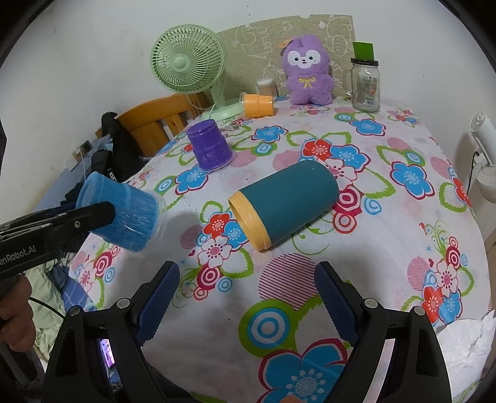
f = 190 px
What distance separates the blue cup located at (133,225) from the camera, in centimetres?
14.7
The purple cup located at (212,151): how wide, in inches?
2.3
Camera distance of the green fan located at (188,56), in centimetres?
34.2
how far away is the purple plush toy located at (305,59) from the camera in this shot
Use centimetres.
36.9
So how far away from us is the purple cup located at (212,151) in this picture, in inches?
12.0
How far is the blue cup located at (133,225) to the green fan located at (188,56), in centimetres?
44.7
